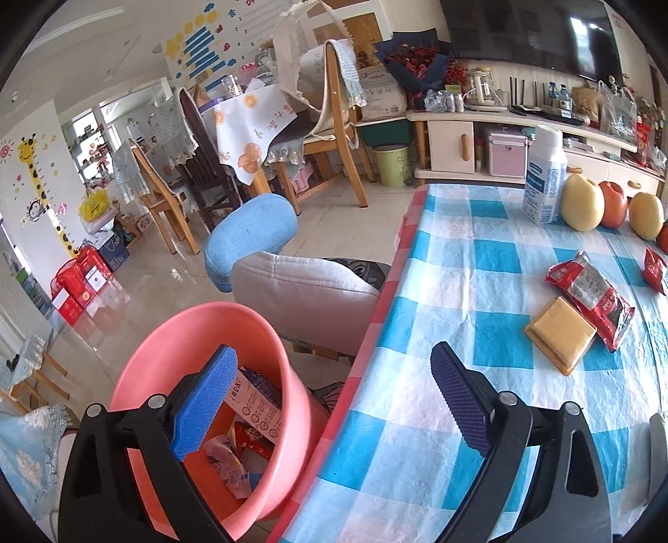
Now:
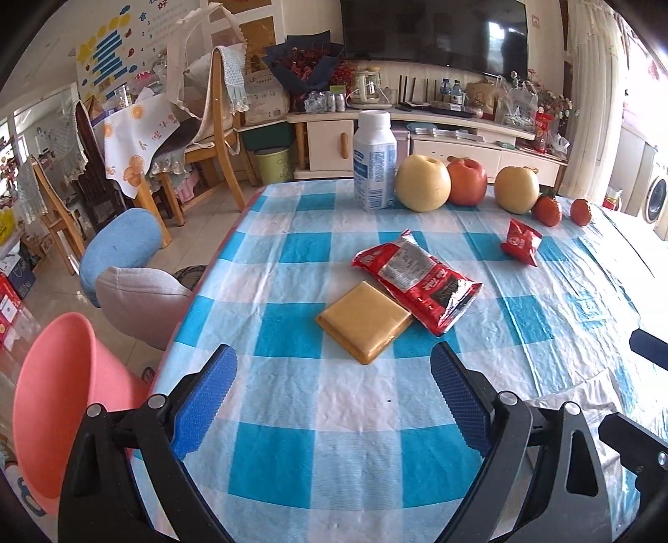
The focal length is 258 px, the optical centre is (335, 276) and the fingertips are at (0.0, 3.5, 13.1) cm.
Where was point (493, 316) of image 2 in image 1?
[640, 338]
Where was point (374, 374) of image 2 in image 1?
[572, 384]
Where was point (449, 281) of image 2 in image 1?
[617, 304]
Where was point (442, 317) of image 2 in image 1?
[615, 336]
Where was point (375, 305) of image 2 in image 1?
[572, 321]
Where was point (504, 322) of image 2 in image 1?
[647, 345]
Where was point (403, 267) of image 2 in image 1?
[586, 287]
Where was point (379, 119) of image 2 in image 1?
[553, 135]
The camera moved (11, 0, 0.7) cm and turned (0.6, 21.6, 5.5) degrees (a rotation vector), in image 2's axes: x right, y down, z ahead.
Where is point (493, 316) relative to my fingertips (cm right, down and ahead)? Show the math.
In image 1: (640, 338)
Lens distortion: too large to triangulate
Depth ≈ 20.5 cm
Right of the camera ≈ 14.6 cm
Down from the camera ≈ 3.7 cm
From the fingertips = (right, down, depth) - fingertips = (14.6, 3.7, 20.5) - (0.0, 3.5, 13.1) = (14.6, 0.2, 7.4) cm
Would the fingertips close on that exact spot? no
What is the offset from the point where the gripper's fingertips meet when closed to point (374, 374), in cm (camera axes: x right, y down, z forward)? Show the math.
In image 1: (572, 384)
Lens distortion: too large to triangulate
Depth ≈ 17.9 cm
Right of the camera ≈ 2.9 cm
Down from the camera ≈ 7.2 cm
From the fingertips = (right, down, depth) - fingertips = (2.9, 7.2, 17.9) - (0.0, 3.5, 13.1) = (2.9, 3.7, 4.8) cm
Would the fingertips close on that exact spot? no
